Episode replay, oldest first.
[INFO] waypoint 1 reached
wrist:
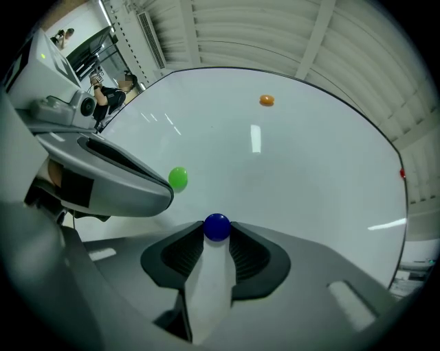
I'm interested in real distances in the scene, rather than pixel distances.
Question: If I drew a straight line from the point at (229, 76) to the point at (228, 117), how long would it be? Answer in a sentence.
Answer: The real-world distance between the point at (229, 76) and the point at (228, 117) is approximately 24.6 centimeters.

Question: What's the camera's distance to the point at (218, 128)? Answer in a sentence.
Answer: From where the picture was taken, the point at (218, 128) is about 16.7 centimeters away.

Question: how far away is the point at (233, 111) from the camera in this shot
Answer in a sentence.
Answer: The range from the camera to the point at (233, 111) is 18.1 centimeters.

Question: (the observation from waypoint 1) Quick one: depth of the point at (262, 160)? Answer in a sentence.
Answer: The depth of the point at (262, 160) is 12.9 centimeters.

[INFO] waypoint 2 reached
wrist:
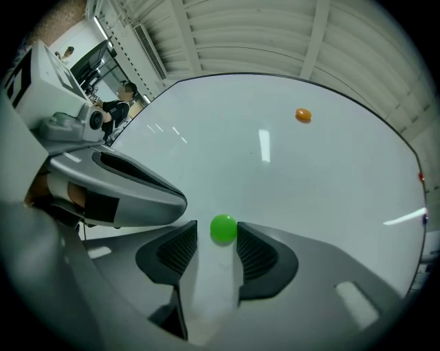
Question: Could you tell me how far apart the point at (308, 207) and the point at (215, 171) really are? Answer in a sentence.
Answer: The direct distance between the point at (308, 207) and the point at (215, 171) works out to 11.9 centimeters.

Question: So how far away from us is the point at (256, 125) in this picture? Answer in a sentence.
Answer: The distance from the camera to the point at (256, 125) is 15.8 centimeters.

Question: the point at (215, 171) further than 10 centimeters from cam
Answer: Yes

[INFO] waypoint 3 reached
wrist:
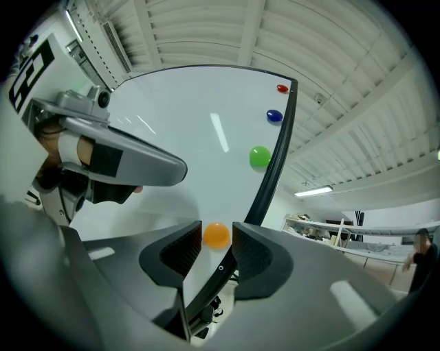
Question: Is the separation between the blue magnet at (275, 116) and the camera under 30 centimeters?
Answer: Yes

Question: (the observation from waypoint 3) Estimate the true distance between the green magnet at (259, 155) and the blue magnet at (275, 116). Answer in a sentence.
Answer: Between the green magnet at (259, 155) and the blue magnet at (275, 116), the distance is 9.1 centimeters.

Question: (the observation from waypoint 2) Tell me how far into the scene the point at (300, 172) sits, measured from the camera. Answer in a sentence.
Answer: The point at (300, 172) lies at roughly 10.7 centimeters from the camera.

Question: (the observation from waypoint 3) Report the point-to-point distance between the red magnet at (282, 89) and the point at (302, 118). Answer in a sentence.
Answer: A string stretched from the red magnet at (282, 89) to the point at (302, 118) would measure 164.2 centimeters.

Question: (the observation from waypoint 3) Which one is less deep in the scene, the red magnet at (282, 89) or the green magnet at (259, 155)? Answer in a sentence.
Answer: Of the red magnet at (282, 89) and the green magnet at (259, 155), the camera is closer to the green magnet.

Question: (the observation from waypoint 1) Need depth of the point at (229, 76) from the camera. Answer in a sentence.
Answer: The distance from the camera to the point at (229, 76) is 27.5 centimeters.

